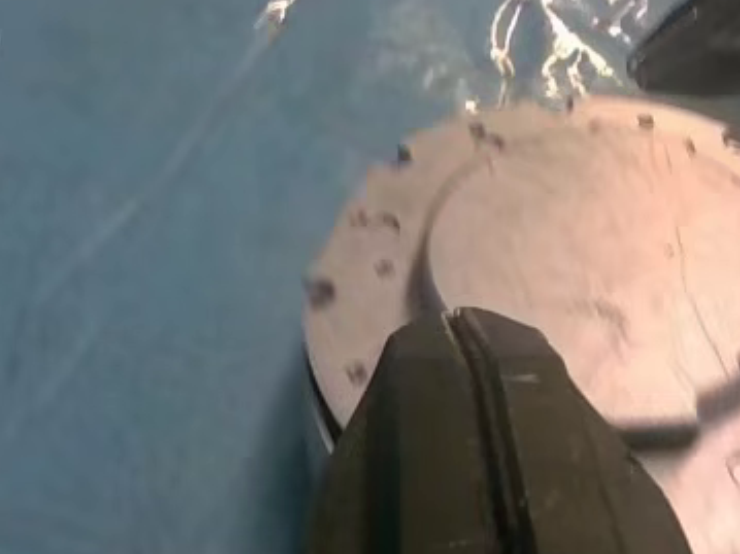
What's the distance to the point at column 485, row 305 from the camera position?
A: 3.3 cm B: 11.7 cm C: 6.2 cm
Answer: B
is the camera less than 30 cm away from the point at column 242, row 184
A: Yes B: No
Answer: A
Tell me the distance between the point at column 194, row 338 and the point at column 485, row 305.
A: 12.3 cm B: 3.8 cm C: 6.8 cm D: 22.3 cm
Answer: C
